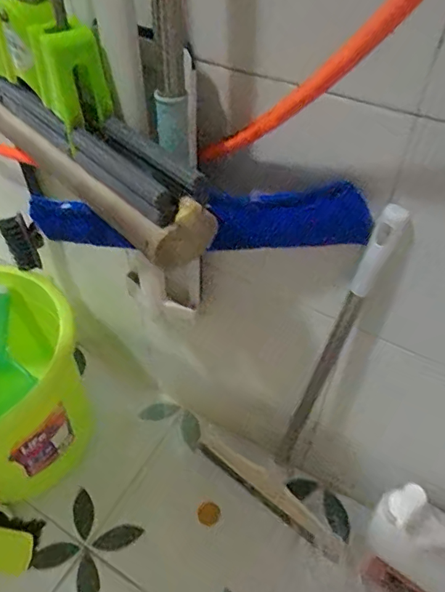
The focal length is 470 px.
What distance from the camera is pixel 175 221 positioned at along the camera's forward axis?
35.4cm

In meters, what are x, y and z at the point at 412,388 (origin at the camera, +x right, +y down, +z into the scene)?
(0.231, 0.112, 0.567)

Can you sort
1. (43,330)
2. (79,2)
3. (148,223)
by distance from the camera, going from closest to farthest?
(148,223), (79,2), (43,330)

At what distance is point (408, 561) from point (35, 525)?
1.547ft

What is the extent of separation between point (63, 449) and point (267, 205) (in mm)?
574

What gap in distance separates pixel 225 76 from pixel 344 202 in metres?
0.15

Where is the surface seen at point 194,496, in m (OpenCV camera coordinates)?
(-0.050, 0.358, 0.828)

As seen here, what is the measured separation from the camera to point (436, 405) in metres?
0.56

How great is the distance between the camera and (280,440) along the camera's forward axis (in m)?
0.75

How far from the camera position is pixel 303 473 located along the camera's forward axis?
0.82m

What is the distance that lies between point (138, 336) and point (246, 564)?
415mm

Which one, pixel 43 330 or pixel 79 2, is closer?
pixel 79 2

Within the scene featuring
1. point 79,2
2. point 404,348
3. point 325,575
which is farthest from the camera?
point 325,575

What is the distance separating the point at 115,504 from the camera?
825mm

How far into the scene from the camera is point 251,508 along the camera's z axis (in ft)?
2.64

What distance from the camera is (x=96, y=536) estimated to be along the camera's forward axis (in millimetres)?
785

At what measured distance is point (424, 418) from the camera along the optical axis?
1.917 feet

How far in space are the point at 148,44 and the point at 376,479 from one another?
657 mm

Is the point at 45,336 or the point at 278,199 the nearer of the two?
the point at 278,199

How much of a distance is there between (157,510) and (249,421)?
9.30 inches

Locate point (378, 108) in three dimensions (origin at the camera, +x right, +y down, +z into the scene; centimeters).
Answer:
(11.4, -13.7, 34.0)

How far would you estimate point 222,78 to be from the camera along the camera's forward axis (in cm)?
40.0

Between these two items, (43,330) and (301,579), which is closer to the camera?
(301,579)
